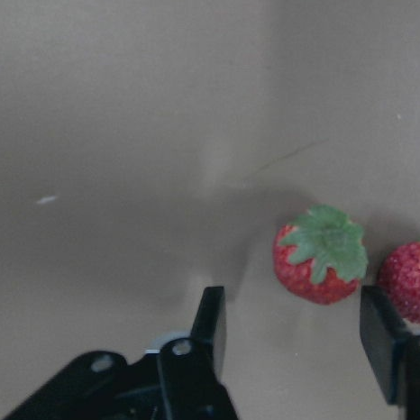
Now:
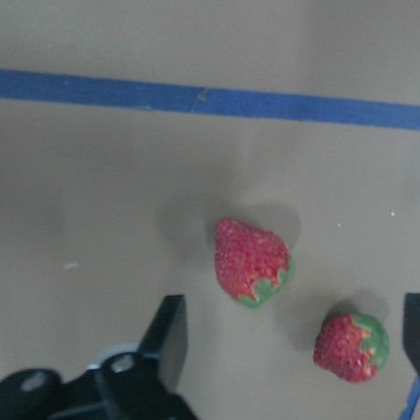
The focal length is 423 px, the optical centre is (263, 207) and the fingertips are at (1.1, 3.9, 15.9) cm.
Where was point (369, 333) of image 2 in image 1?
out of view
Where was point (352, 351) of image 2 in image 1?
out of view
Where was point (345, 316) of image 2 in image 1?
[413, 243]
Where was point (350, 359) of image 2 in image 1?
out of view
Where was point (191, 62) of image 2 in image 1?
out of view
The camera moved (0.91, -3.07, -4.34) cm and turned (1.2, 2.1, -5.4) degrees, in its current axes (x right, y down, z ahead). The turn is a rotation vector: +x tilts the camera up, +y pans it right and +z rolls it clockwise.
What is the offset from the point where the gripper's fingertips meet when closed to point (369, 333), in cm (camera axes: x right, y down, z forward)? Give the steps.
Match in image 1: out of view, so can't triangulate
Estimated depth ~ 19.5 cm
Right of the camera = (x - centre x) * depth / focal length = (369 - 263) * 19.5 / 423 = 4.9 cm
Down from the camera = (y - centre y) * depth / focal length = (333 - 207) * 19.5 / 423 = 5.8 cm
Offset = (right, down, depth) - fingertips = (4.9, 5.8, 19.5) - (1.1, 3.9, 15.9) = (3.8, 1.9, 3.6) cm
Between the fingers? no
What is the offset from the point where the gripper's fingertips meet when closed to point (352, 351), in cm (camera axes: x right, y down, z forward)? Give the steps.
Match in image 1: out of view, so can't triangulate
Estimated depth ~ 19.2 cm
Right of the camera = (x - centre x) * depth / focal length = (352 - 263) * 19.2 / 423 = 4.0 cm
Down from the camera = (y - centre y) * depth / focal length = (351 - 207) * 19.2 / 423 = 6.5 cm
Offset = (right, down, depth) - fingertips = (4.0, 6.5, 19.2) - (1.1, 3.9, 15.9) = (2.9, 2.6, 3.3) cm
Between the fingers? no
